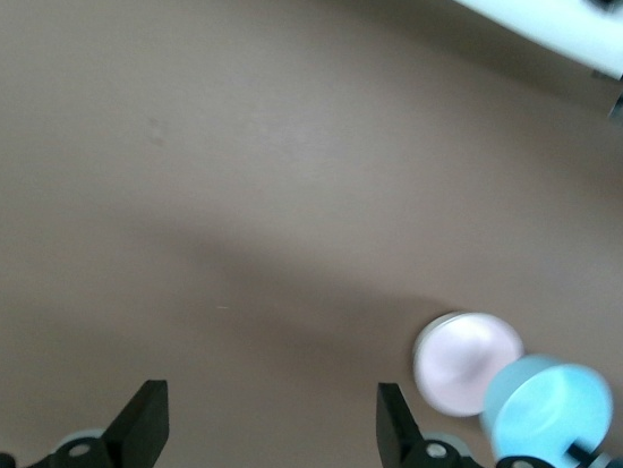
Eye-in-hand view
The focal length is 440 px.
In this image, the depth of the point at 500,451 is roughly 19 in.
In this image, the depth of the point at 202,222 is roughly 20 in.
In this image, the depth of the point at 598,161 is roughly 21 in.
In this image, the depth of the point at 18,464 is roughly 21 in.
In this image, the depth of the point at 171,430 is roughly 21 in.
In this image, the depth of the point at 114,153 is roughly 20 in.
